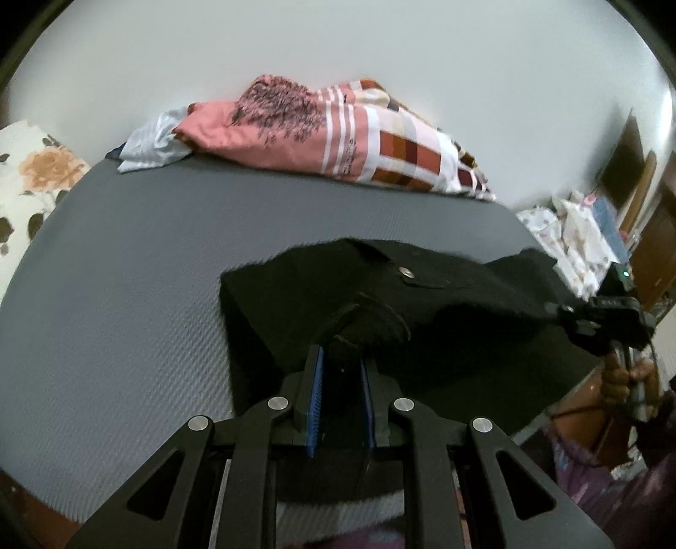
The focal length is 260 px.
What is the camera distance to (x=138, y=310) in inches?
7.76

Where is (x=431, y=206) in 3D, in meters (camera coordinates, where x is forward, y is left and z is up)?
(0.501, -0.193, 0.163)

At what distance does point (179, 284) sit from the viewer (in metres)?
0.23

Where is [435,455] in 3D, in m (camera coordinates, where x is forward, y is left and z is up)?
(0.052, -0.025, -0.043)

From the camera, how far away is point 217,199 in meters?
0.33

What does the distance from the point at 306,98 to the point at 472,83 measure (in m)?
0.49

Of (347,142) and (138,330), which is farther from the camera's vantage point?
(347,142)

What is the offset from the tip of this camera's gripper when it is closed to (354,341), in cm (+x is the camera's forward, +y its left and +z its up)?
(-1.8, -0.7, 1.0)

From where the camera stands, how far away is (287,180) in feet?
1.34

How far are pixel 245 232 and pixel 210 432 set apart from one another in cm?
27.8

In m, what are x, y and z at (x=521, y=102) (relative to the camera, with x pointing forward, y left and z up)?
(0.527, -0.595, 0.590)

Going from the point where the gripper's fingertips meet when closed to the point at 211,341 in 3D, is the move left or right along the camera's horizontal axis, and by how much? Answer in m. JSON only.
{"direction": "left", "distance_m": 0.111}

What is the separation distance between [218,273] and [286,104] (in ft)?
1.06

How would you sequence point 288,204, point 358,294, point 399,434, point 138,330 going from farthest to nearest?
point 288,204
point 138,330
point 358,294
point 399,434

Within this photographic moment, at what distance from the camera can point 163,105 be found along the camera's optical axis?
36.4 cm

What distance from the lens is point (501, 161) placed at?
0.71m

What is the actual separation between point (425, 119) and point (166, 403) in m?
0.76

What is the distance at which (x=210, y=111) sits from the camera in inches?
13.78

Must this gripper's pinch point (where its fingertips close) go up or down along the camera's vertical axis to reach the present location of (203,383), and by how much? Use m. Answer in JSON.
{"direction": "down", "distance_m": 0.045}

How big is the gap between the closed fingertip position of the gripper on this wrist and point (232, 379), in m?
0.11

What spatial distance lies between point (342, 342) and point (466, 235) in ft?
1.49

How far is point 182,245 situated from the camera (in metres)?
0.26

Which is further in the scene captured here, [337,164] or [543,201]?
[543,201]

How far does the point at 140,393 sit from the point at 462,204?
2.285 feet

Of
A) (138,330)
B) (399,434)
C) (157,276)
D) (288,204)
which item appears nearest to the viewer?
(399,434)

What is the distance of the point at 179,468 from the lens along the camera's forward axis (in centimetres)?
5.0

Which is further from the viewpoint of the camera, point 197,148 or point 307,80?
point 307,80
